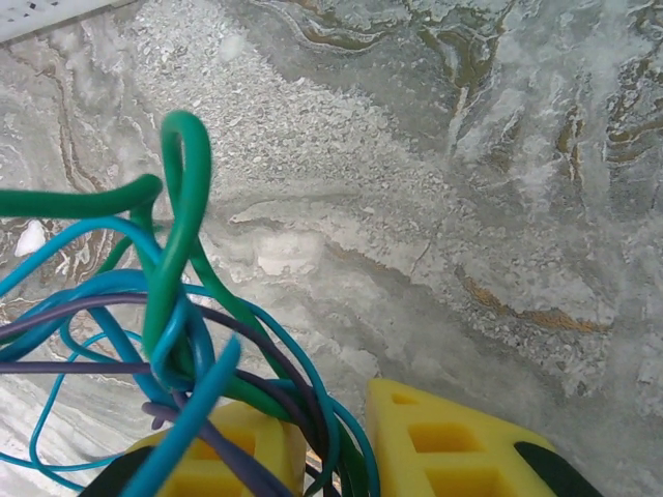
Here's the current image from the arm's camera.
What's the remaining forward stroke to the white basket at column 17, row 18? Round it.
Close to 15 cm.
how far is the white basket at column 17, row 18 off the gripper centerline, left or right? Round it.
15 cm left, roughly.
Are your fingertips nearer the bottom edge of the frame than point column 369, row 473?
No.
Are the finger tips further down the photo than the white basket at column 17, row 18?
Yes.
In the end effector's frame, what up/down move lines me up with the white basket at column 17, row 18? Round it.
Shift 9 cm up.
